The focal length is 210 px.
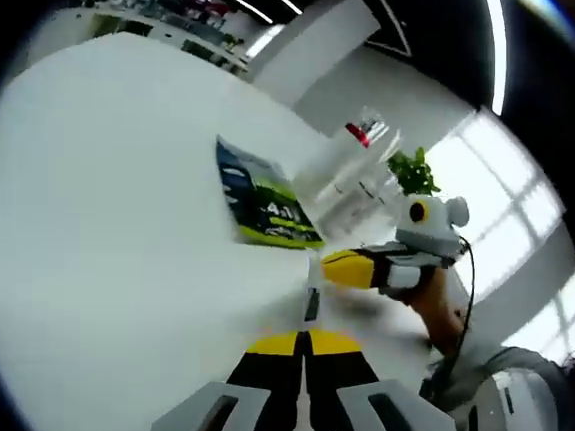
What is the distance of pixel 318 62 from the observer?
2.31 meters

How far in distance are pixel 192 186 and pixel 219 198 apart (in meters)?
0.03

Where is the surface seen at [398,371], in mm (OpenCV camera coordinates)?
(137, 192, 183)

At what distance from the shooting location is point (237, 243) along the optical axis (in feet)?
0.54

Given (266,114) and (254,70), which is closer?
(266,114)

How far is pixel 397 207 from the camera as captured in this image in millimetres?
925

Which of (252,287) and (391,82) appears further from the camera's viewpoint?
(391,82)

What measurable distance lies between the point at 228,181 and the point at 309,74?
2.95m

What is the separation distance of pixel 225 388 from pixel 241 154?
26.6 cm

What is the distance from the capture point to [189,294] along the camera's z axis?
10.8cm

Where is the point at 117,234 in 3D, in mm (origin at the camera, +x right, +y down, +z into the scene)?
(-101, 8, 96)

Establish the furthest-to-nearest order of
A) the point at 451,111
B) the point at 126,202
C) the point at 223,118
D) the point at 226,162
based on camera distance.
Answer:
the point at 451,111, the point at 223,118, the point at 226,162, the point at 126,202

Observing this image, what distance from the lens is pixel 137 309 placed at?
79 mm

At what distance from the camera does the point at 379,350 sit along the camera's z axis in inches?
7.47

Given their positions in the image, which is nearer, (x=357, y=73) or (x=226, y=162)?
(x=226, y=162)

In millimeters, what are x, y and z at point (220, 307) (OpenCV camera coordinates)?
(-42, 55, 116)

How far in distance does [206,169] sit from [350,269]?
0.17 meters

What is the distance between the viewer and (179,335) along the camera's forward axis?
8.6cm

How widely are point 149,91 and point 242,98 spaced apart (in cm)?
35.6

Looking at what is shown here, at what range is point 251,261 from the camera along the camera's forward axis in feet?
0.53

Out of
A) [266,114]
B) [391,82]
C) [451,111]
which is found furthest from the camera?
[391,82]

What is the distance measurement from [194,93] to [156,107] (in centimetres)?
15.1

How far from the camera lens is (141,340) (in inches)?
2.75
